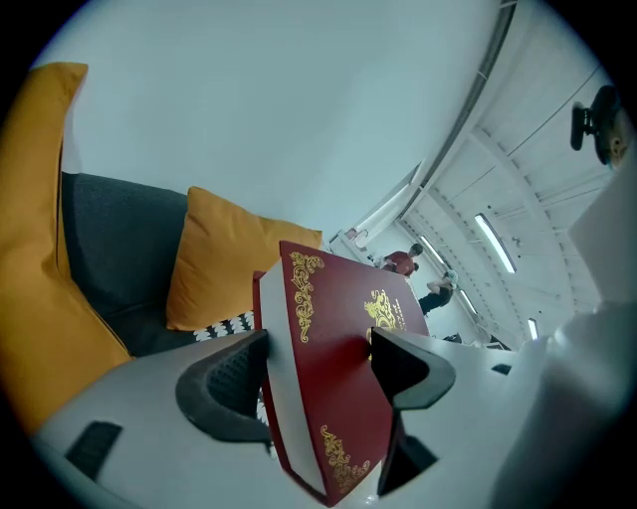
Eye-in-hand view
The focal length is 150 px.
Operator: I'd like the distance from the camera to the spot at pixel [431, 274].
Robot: 407.4 centimetres
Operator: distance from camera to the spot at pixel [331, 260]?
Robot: 10.1 centimetres
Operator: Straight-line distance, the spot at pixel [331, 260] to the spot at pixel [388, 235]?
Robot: 485.6 centimetres
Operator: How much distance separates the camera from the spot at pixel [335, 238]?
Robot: 150.0 centimetres
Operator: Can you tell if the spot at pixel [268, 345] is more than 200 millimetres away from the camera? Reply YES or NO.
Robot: NO
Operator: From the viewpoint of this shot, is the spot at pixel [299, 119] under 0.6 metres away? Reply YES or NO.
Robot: YES
